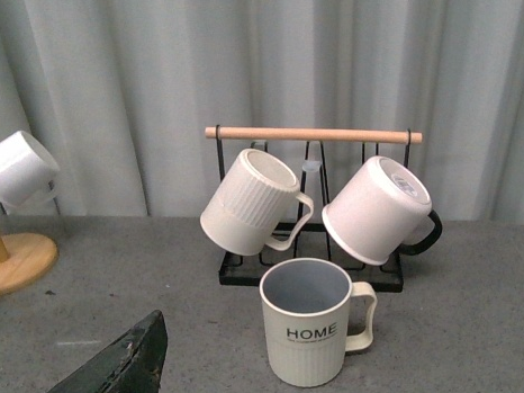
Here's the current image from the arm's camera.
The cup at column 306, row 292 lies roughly 362 mm from the fingertips.
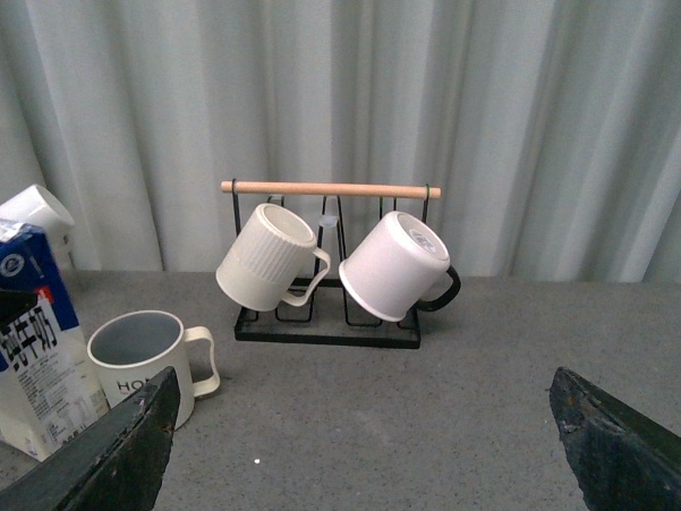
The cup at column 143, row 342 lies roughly 393 mm from the fingertips.
